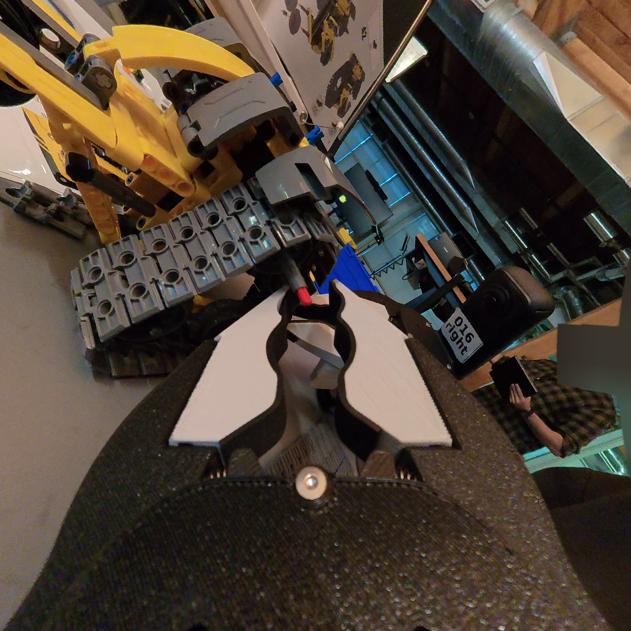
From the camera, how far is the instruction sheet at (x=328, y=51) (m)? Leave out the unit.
0.279
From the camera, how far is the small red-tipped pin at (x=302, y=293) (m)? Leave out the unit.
0.115
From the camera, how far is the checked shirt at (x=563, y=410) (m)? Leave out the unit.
1.450
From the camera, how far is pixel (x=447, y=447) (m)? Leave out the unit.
0.063
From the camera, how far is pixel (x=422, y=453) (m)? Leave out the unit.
0.062
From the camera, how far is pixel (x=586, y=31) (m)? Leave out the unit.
2.389
